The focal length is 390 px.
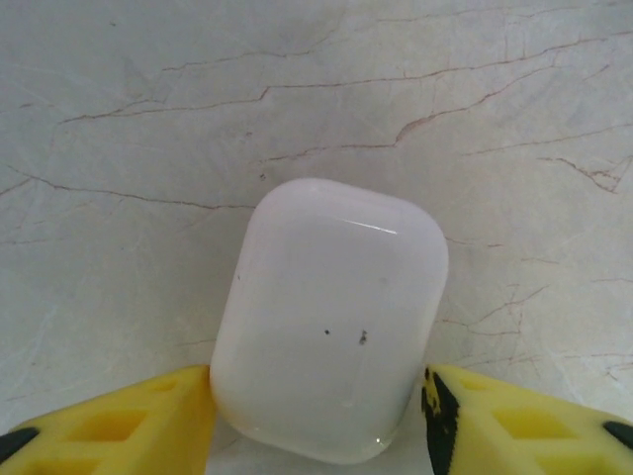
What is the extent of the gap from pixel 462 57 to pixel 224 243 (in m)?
0.076

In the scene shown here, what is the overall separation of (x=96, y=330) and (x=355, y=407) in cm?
6.6

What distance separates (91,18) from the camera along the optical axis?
0.093 meters

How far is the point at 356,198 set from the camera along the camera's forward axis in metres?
0.084

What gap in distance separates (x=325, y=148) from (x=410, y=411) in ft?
0.234

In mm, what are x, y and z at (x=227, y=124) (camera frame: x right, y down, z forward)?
(-21, -28, 95)

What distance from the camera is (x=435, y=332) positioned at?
10.0 centimetres

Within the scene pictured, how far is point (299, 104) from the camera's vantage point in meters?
0.096

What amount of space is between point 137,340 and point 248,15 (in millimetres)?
85

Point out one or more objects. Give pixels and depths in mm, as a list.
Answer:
- white case (331, 317): 80 mm

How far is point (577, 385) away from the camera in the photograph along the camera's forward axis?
0.102m

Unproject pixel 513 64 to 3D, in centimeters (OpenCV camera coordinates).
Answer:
(5.1, -4.4, 9.7)

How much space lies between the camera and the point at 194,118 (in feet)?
0.312

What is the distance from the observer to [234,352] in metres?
0.083

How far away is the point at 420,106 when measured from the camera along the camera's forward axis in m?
0.097
